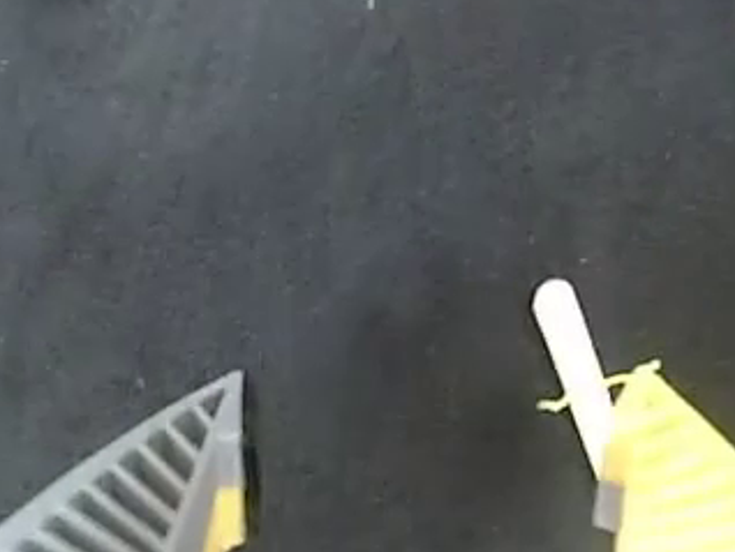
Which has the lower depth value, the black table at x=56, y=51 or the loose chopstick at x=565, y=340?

The black table.

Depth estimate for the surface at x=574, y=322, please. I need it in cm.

~15.6 centimetres.

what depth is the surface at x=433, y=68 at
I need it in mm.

~139 millimetres.

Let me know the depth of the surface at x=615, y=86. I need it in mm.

~141 millimetres.

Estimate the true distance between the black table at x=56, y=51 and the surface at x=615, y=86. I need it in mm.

~74 millimetres.

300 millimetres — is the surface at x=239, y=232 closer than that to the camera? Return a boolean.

True

